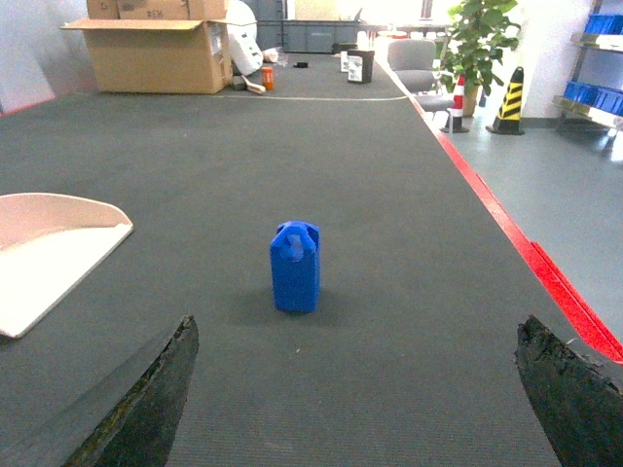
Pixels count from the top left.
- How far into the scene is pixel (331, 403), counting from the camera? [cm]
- 32.5 centimetres from the camera.
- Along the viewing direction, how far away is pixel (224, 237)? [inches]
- Pixel (224, 237) sits about 22.0 inches away.
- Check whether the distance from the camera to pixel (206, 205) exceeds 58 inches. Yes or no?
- no
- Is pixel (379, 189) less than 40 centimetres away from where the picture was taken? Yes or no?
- no
